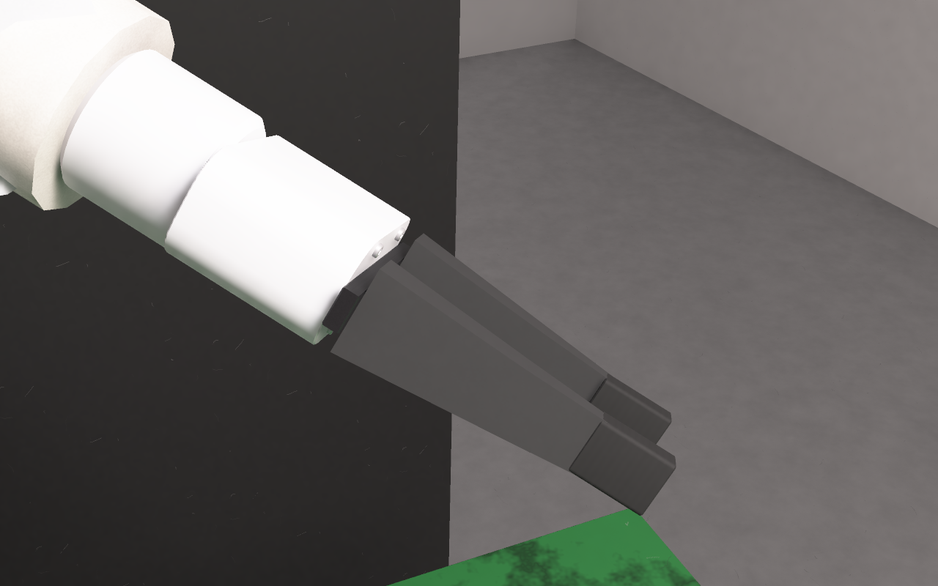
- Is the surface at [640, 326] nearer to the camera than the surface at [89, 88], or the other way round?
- the surface at [89, 88]
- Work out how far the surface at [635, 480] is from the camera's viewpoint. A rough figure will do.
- about 0.3 m
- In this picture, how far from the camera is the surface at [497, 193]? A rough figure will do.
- about 2.9 m
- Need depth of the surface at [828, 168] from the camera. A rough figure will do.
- about 3.0 m
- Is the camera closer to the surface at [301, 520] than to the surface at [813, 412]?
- yes
